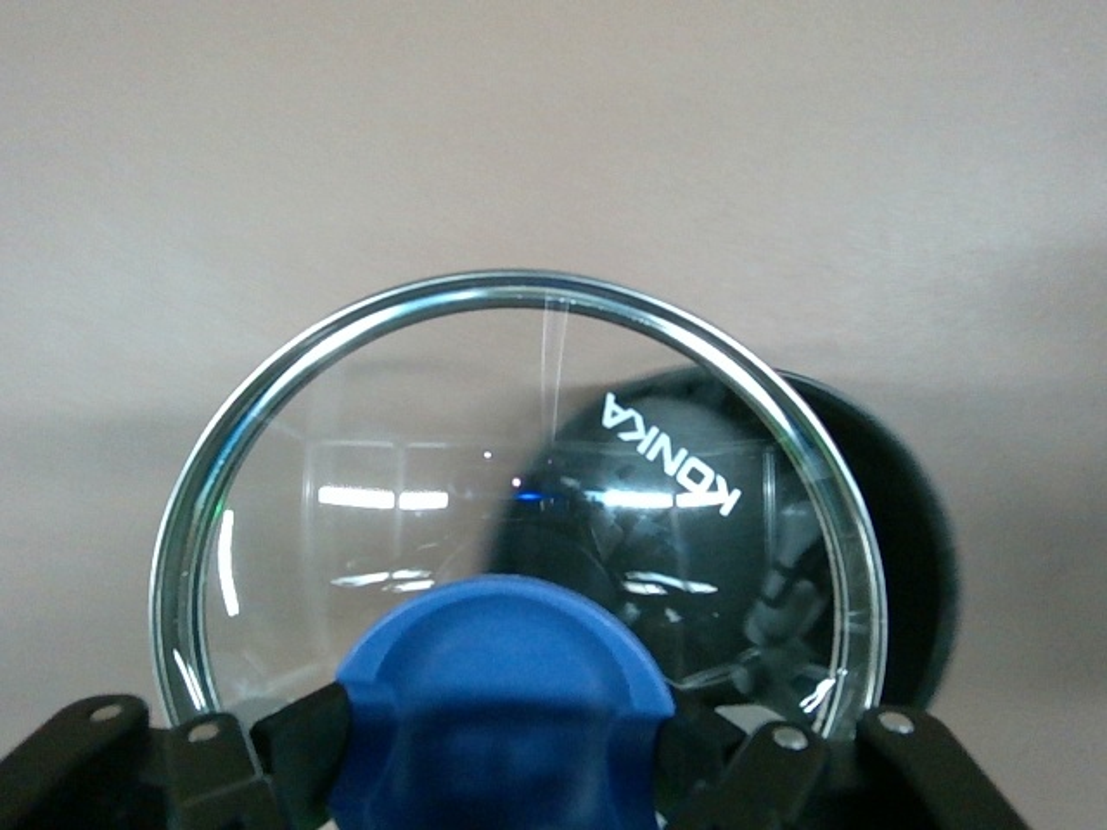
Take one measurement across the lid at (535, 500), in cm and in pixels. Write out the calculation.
Real size ≈ 17.5 cm
Edges: (174, 493), (864, 507)
Apparent size = √((864 − 174)² + (507 − 493)²) = 690 px
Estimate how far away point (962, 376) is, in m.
0.305
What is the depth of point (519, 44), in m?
0.295
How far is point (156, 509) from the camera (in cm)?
31.4
